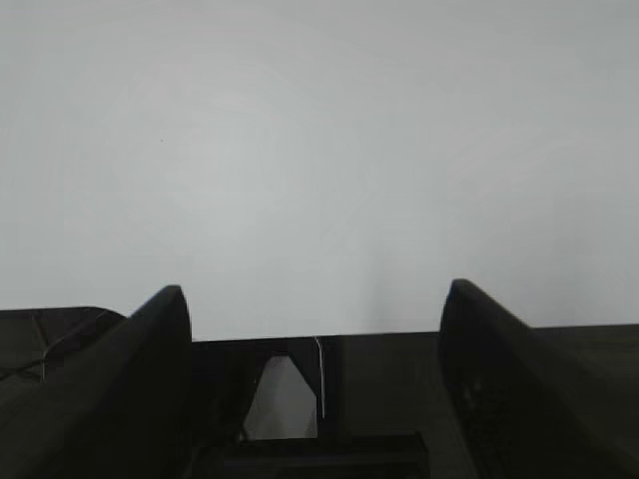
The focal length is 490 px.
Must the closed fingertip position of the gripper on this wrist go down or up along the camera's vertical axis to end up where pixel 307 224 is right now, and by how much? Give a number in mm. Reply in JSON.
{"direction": "up", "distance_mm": 24}

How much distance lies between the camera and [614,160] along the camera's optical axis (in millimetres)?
292

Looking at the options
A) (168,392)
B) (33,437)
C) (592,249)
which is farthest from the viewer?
(592,249)

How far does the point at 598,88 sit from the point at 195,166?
24.6 cm

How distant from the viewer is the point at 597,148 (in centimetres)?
29.2

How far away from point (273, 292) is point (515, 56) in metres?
0.204

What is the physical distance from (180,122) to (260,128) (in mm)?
50

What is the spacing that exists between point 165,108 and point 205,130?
0.093ft

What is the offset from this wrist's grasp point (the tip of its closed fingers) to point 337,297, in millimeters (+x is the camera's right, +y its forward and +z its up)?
(11, 183, -22)

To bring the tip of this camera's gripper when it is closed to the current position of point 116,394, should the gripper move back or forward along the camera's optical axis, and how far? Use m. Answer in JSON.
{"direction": "back", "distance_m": 0.043}

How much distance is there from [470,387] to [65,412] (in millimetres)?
76

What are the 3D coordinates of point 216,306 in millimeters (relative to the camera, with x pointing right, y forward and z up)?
(-66, 309, -54)

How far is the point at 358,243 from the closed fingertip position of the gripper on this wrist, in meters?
0.183

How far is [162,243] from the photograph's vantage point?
0.309 meters

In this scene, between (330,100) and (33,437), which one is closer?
(33,437)

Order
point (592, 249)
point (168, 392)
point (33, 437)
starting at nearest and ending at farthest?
point (33, 437) < point (168, 392) < point (592, 249)

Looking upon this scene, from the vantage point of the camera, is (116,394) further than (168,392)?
No

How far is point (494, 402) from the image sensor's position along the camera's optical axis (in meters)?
0.093

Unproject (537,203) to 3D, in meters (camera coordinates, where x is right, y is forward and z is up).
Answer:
(0.129, 0.295, 0.011)

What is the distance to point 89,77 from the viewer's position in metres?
0.307

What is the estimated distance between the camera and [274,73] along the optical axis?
300 millimetres

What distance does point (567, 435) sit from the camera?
6.8cm

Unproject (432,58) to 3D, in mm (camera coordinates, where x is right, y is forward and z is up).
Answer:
(67, 295, 98)

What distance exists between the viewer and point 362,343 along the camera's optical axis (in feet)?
3.225

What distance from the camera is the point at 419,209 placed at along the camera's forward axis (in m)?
0.299

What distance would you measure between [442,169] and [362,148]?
0.164 feet
